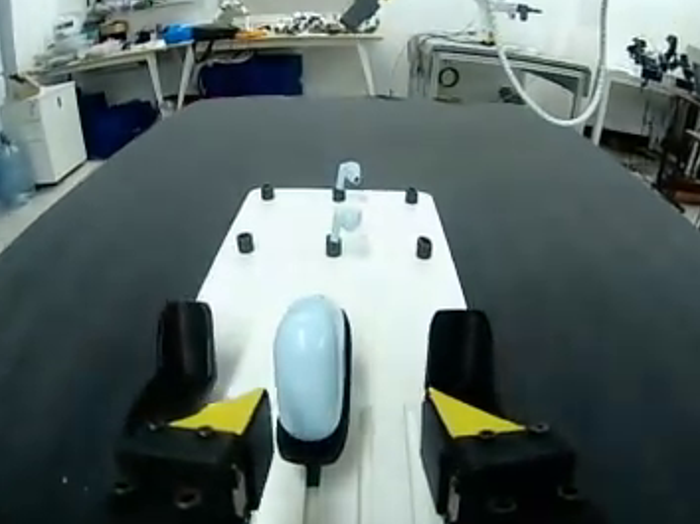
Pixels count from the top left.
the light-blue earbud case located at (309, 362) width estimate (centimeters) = 2.3
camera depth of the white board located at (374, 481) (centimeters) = 14.4
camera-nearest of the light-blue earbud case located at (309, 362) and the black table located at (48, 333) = light-blue earbud case
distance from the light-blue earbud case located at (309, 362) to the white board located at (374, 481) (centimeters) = 6.0
